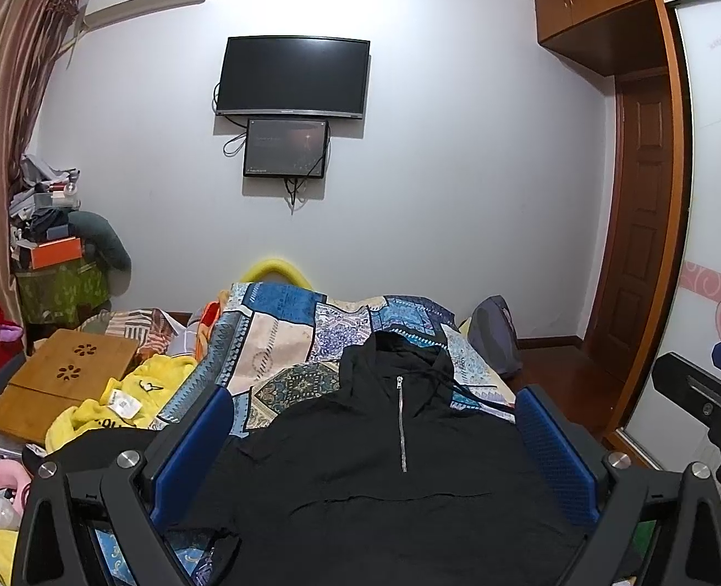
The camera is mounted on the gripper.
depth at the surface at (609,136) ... 5.5 feet
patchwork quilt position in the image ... (285,345)
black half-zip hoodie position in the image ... (373,510)
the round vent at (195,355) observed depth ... Not visible
